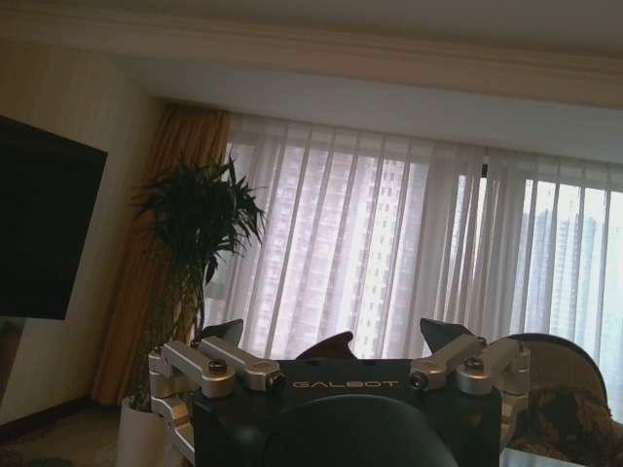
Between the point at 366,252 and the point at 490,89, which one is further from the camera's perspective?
the point at 366,252

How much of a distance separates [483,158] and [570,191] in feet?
2.16

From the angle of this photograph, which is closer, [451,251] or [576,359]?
[576,359]

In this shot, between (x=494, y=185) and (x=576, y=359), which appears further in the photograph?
(x=494, y=185)

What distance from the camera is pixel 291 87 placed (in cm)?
228.9

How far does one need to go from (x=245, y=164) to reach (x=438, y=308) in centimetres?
179.7

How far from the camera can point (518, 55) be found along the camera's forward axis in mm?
1957

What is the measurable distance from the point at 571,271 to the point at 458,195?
0.94 m

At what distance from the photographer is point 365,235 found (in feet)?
9.22

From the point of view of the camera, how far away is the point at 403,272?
2.75 m

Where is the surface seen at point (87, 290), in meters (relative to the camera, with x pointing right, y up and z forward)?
(-1.472, -0.344, 2.495)

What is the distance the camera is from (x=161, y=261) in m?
2.78

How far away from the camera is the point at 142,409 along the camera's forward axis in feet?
6.66

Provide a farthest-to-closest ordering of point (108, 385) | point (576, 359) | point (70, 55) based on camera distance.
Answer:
point (108, 385) → point (70, 55) → point (576, 359)

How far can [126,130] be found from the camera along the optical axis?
257.5cm

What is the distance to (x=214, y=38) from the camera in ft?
7.06

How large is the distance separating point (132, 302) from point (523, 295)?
9.060ft

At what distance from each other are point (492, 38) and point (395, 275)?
61.28 inches

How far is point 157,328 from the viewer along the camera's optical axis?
2.13 m

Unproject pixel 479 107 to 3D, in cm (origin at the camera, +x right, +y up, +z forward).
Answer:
(93.9, 73.4, 214.4)

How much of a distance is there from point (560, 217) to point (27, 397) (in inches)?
142.20

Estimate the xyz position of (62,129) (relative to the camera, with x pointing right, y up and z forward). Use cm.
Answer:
(-143.2, 62.1, 218.9)

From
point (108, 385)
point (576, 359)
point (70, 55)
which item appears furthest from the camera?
point (108, 385)
